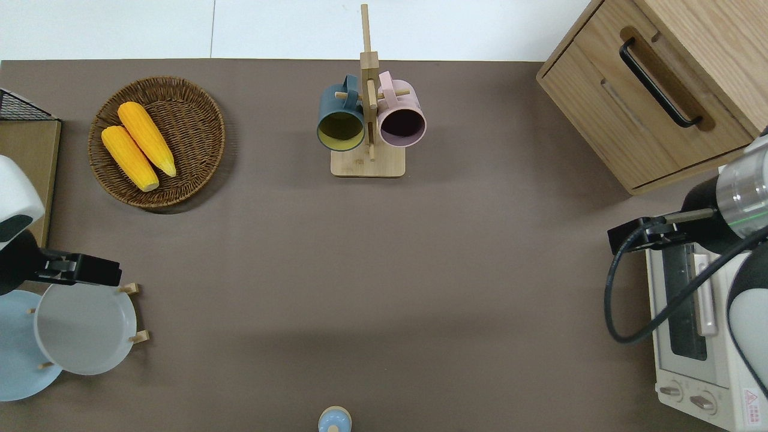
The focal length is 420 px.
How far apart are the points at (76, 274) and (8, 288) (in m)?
0.05
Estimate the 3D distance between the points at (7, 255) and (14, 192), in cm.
7.0
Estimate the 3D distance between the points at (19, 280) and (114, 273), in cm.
8.6
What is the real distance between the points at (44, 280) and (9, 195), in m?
0.13
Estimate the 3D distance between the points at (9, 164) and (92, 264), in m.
0.12
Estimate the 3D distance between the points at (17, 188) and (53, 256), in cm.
10.5
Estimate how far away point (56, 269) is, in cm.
41.9
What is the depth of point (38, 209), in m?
0.35
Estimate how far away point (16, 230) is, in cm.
34.9
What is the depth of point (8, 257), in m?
0.37
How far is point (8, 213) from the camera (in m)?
0.34
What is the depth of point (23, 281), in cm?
39.7
